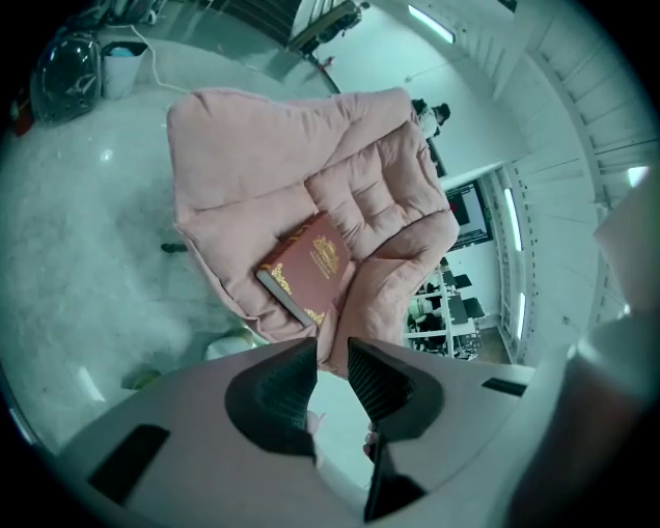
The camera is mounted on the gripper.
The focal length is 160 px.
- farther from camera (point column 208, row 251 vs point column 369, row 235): Point column 369, row 235
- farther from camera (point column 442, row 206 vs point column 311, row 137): Point column 442, row 206
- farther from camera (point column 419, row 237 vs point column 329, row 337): Point column 419, row 237
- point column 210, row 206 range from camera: 8.0 inches
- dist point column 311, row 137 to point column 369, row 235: 14.6 inches
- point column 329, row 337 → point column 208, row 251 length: 12.3 inches
